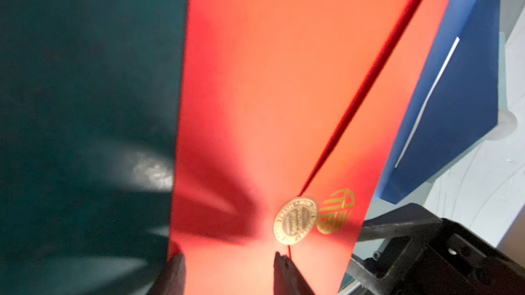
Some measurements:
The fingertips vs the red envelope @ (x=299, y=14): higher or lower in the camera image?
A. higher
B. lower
B
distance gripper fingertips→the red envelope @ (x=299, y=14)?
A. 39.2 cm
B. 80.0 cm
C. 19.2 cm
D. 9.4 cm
D
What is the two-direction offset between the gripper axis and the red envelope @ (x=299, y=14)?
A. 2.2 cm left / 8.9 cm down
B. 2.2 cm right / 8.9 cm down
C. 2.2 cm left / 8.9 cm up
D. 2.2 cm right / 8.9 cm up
D
